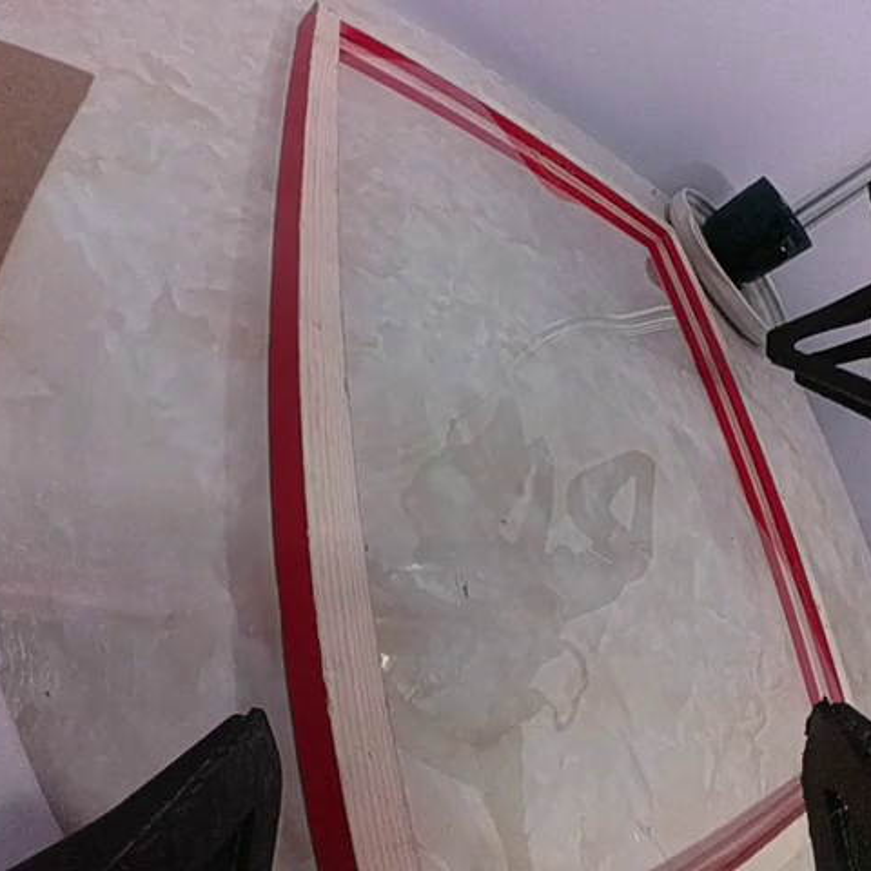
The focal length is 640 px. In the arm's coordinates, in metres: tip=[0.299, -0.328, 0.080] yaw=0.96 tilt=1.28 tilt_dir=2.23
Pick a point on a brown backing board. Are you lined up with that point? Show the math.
Brown backing board: pixel (17, 98)
Going straight down, the gripper lands at: (345, 785)
Gap right in the picture ≈ -0.165 m
Gap up in the picture ≈ 0.153 m
Picture right, in the arm's axes = (cos(yaw), sin(yaw)) = (cos(0.96), sin(0.96)) = (0.574, 0.819)
Picture up, in the arm's axes = (-sin(yaw), cos(yaw)) = (-0.819, 0.574)
Move = gap right × picture right + gap up × picture up = -0.165 × (0.574, 0.819) + 0.153 × (-0.819, 0.574) = (-0.220, -0.047) m
Goal = tip + move = (0.299, -0.328) + (-0.220, -0.047) = (0.079, -0.375) m
Length of the move = √((-0.220)² + (-0.047)²) = 0.225 m
Lined up (within 0.02 m)? 0.225 ≥ 0.02, so no
